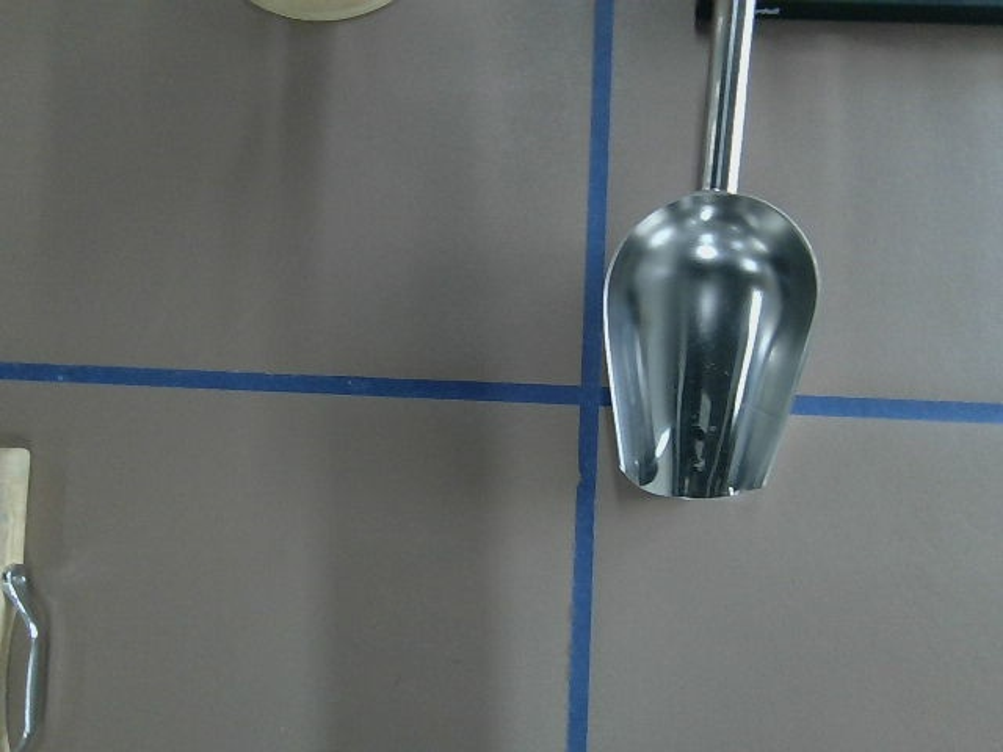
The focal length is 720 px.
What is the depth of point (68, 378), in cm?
39.6
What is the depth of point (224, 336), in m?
0.39
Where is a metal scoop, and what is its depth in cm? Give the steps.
Pixel: (712, 285)
Edges: (621, 249), (809, 249)
Size in pixels = 809 - 621 = 188 px
Real size: about 8.4 cm
Distance = focal length * real size / size in pixels = 720 * 8.4 / 188 = 32.2 cm
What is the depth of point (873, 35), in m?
0.38
